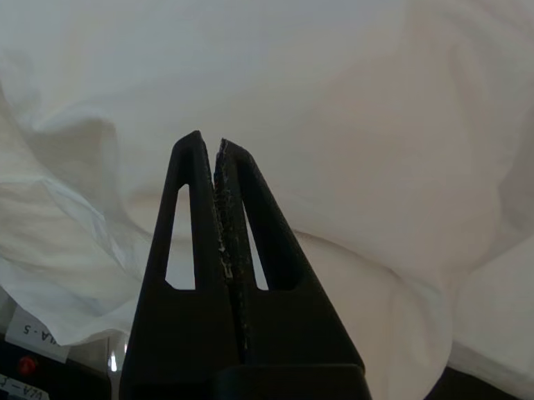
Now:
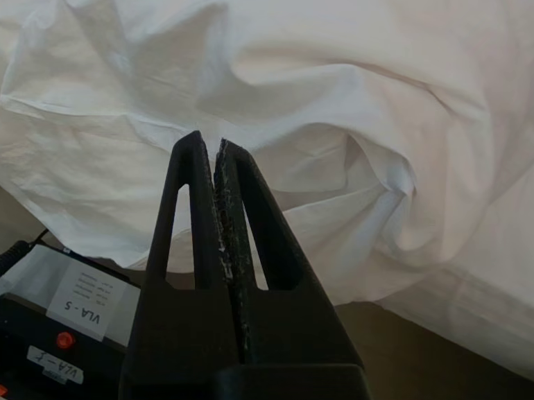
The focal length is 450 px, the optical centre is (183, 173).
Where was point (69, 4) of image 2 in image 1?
out of view
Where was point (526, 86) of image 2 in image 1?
[497, 211]
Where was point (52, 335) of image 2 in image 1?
[13, 360]
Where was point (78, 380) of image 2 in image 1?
out of view
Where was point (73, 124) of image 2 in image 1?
out of view
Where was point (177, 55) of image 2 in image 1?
[76, 151]
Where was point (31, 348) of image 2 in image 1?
out of view
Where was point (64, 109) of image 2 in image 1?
out of view
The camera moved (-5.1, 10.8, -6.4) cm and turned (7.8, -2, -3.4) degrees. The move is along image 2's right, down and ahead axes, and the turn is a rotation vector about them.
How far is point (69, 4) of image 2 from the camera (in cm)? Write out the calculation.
Match in image 1: out of view, so can't triangulate
Estimated depth ≈ 39.9 cm
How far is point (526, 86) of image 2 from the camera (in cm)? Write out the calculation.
Match in image 1: (497, 211)
Lens distortion: small
With the camera's turn undone = (497, 211) rotated by (-7.8, 2, 3.4) degrees = (524, 296)
Disparity in y = 296 − 86 = 210 px
Pixels from centre = 296 − 173 = 123 px
Depth = (focal length × move down − pixels from centre × move ahead) ÷ disparity = (450 × 10.8 − 123 × (-6.4)) ÷ 210 = (4860 − (-787.2)) ÷ 210 = 5647.2 ÷ 210 = 26.9 cm
